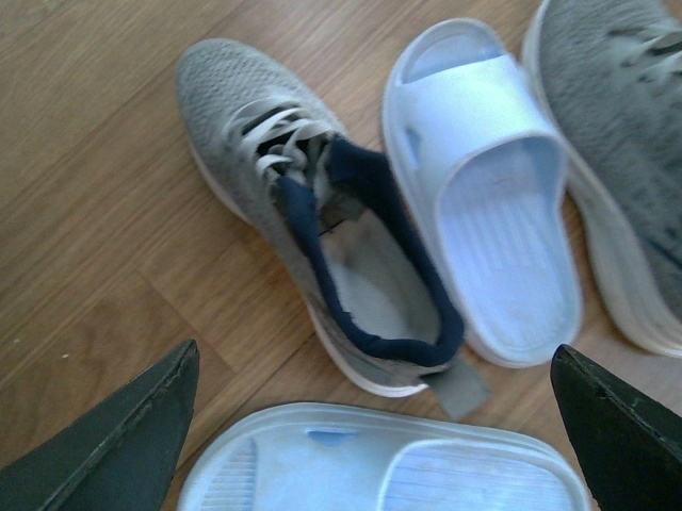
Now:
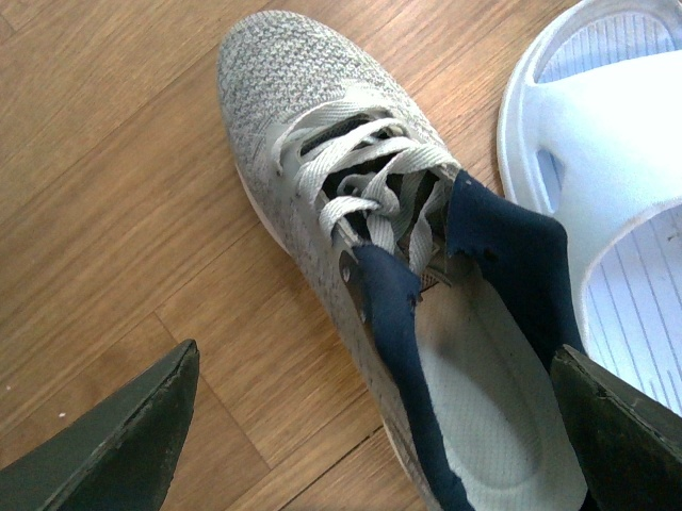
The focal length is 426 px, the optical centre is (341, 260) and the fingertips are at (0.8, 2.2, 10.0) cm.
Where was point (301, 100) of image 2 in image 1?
[239, 100]
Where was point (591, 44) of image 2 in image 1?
[439, 56]
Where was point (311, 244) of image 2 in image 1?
[252, 190]
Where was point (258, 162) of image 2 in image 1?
[212, 143]
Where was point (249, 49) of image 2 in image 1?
[200, 66]
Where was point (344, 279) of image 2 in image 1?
[273, 202]
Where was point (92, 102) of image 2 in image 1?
[69, 112]
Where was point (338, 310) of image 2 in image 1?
[272, 230]
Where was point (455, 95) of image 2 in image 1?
[352, 95]
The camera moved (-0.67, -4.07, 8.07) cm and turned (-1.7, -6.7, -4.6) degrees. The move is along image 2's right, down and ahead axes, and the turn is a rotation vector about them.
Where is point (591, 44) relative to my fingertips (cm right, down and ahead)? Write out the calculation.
Same point in image 1: (439, 56)
Lens distortion: small
Corrected for the turn = (439, 56) rotated by (1.7, 6.7, 4.6) degrees = (513, 43)
Parallax in x = 513 - 591 = -78 px
Pixels from centre = 513 - 341 = 172 px
Depth = (focal length * move right - pixels from centre * move ahead) / parallax = (426 * (-0.67) - 172 * 8.07) / (-78) = (-285.42 - 1388.04) / (-78) = -1673.46 / (-78) = 21.5 cm
Right of the camera ≈ 12.8 cm
Down from the camera ≈ -11.1 cm
From the fingertips = (right, down, depth) - fingertips = (12.8, -11.1, 21.5) - (0.8, 2.2, 10.0) = (12.0, -13.3, 11.5) cm
Between the fingers? no
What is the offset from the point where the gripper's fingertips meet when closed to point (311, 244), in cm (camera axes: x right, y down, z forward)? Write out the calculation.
Same point in image 1: (252, 190)
Lens distortion: small
Corrected for the turn = (252, 190) rotated by (1.7, 6.7, 4.6) degrees = (309, 173)
Parallax in y = 173 - 244 = -71 px
Pixels from centre = 173 - 260 = -87 px
Depth = (focal length * move down - pixels from centre * move ahead) / parallax = (426 * (-4.07) - (-87) * 8.07) / (-71) = (-1733.82 - (-702.09)) / (-71) = -1031.73 / (-71) = 14.5 cm
Right of the camera = (x - centre x) * depth / focal length = (311 - 341) * 14.5 / 426 = -1.0 cm
Down from the camera = (y - centre y) * depth / focal length = (244 - 260) * 14.5 / 426 = -0.5 cm
From the fingertips = (right, down, depth) - fingertips = (-1.0, -0.5, 14.5) - (0.8, 2.2, 10.0) = (-1.8, -2.7, 4.5) cm
Between the fingers? no
